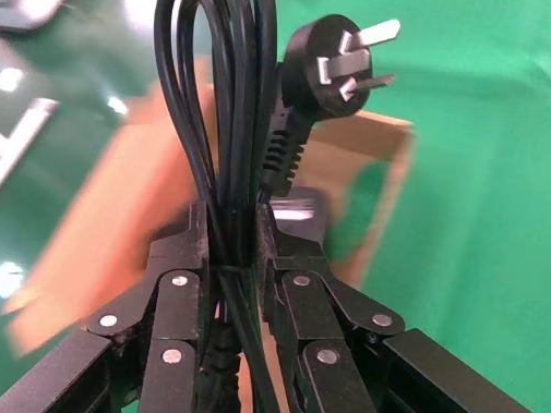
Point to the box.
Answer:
(100, 221)

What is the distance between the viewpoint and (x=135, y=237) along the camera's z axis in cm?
38.8

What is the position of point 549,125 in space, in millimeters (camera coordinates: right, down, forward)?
(205, -61, 396)

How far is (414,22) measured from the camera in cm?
46.7

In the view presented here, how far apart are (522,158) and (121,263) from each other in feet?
1.056

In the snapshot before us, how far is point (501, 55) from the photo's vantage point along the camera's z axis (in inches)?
17.01

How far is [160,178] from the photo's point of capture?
399 millimetres

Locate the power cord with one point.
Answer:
(226, 112)

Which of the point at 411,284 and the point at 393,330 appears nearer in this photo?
the point at 393,330

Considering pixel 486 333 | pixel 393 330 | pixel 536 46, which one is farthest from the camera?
pixel 536 46

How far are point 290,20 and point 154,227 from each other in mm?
264

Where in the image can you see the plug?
(335, 52)

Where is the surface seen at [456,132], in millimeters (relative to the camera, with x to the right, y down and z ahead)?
(144, -60, 410)

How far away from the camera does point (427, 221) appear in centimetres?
38.2

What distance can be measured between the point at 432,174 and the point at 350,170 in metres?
0.063

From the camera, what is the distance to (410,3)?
0.479 meters

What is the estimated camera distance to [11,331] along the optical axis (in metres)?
0.417

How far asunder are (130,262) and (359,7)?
33.6 cm

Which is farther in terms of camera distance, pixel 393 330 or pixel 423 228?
pixel 423 228

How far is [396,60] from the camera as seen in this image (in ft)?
1.487
